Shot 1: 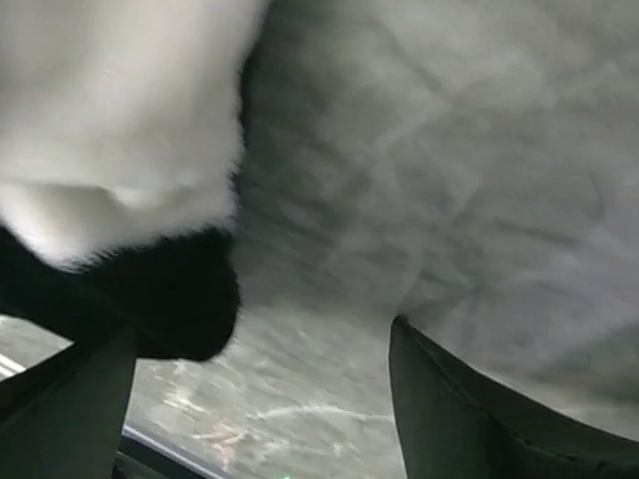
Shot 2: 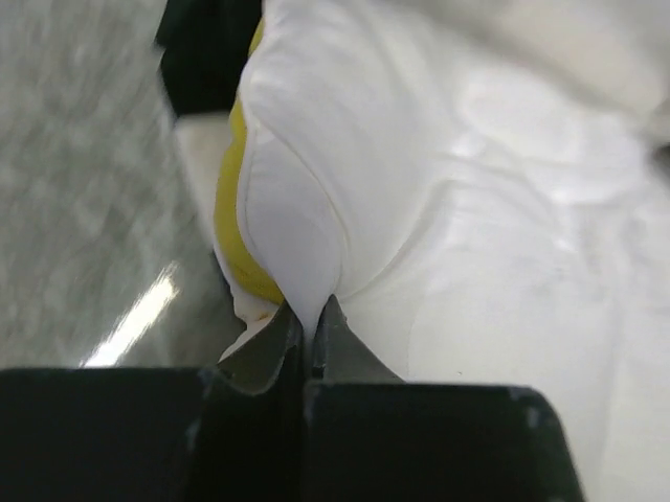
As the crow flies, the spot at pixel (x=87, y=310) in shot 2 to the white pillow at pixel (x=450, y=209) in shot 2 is 0.196 metres.
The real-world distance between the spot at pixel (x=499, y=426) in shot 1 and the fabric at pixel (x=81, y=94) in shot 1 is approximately 0.076 metres.
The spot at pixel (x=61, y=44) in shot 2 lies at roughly 0.214 metres from the camera.
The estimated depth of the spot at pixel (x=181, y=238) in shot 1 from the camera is 0.113 metres.
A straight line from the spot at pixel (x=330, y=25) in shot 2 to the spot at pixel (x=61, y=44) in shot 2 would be 0.150 metres long.
